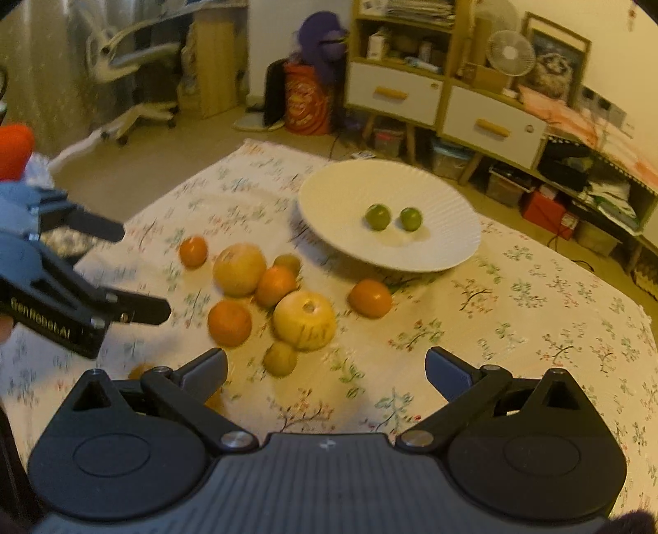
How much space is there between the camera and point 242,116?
1.55 meters

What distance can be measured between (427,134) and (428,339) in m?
1.11

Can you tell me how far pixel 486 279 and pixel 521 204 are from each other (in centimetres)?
99.5

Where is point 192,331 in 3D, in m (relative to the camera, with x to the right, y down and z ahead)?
(-0.121, 0.048, 0.256)

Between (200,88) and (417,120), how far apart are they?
1.23 metres

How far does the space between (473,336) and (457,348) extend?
0.03m

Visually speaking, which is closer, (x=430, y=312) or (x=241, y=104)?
(x=430, y=312)

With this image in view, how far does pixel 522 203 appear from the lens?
1.02 metres

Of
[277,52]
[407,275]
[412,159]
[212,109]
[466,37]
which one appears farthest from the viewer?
[212,109]

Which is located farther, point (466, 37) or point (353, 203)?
point (466, 37)

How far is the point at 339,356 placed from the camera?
253mm

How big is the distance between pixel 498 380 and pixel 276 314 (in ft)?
0.63

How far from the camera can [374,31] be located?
2.990 feet

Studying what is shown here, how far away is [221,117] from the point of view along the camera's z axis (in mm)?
1547

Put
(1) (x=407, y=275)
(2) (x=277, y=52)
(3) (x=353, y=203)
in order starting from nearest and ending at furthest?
(1) (x=407, y=275) < (3) (x=353, y=203) < (2) (x=277, y=52)

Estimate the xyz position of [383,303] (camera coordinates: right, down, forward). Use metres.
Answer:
(0.051, 0.022, 0.270)

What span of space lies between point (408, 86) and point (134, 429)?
1198mm

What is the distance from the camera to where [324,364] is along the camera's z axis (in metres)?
0.25

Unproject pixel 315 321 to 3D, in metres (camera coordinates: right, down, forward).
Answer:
(-0.009, 0.033, 0.234)

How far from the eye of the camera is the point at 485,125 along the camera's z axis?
87.2 centimetres

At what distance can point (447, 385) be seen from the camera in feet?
0.35

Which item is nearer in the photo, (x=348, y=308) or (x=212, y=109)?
(x=348, y=308)

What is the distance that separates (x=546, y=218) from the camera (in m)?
0.95
